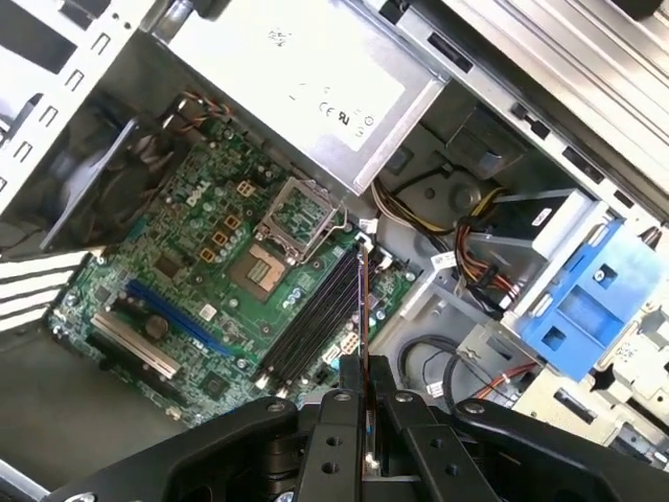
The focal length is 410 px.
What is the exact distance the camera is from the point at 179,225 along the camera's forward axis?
14.35 inches

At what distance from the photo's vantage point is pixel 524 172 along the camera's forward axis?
0.28m

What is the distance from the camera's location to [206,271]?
369 mm

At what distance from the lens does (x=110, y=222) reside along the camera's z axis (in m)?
0.28

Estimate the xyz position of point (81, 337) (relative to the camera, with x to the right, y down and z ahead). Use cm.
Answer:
(-23.1, 7.4, 37.2)

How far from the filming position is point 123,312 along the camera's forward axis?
1.202 feet

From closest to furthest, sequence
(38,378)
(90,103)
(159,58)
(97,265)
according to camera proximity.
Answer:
(90,103)
(159,58)
(38,378)
(97,265)

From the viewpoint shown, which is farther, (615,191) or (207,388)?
(207,388)

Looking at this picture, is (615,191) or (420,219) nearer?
(615,191)

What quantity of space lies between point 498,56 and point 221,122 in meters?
0.24

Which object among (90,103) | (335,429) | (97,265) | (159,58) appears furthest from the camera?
(97,265)

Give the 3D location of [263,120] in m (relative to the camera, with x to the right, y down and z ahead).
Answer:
(-0.038, -0.072, 0.220)

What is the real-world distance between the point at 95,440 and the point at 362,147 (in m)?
0.29

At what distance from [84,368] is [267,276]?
0.595 ft

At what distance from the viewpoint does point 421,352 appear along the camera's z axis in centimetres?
39.5

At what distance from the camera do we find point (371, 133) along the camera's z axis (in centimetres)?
22.2

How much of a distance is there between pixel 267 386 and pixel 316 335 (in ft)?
0.22

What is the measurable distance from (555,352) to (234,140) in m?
0.29

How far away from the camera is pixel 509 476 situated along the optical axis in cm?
9.7

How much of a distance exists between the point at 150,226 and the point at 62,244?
0.421 ft

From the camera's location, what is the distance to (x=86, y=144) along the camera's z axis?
22.2cm

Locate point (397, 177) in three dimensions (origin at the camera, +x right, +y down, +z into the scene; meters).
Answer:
(0.056, -0.071, 0.373)

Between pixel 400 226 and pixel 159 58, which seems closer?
pixel 159 58
